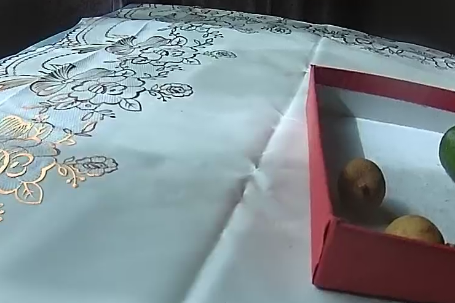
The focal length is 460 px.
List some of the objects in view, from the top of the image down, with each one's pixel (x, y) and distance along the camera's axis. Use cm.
- brown kiwi: [362, 185], 20.4 cm
- brown kiwi: [417, 227], 16.6 cm

